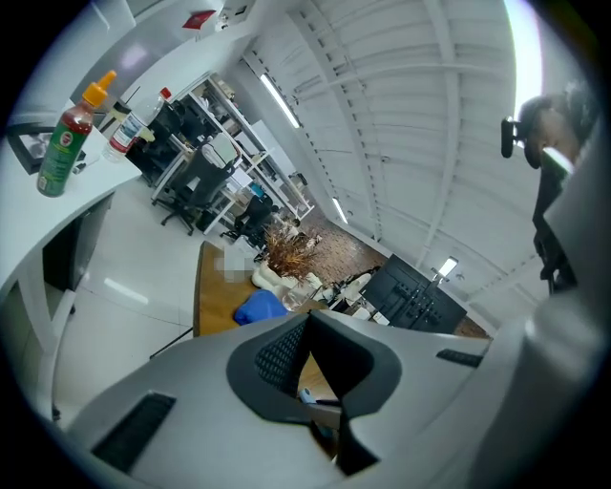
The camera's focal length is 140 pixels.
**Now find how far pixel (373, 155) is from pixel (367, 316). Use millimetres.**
3510 millimetres

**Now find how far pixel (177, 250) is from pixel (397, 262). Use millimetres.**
2551 millimetres

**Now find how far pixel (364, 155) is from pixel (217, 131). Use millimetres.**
2819 millimetres

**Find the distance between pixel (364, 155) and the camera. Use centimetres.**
229.6 centimetres

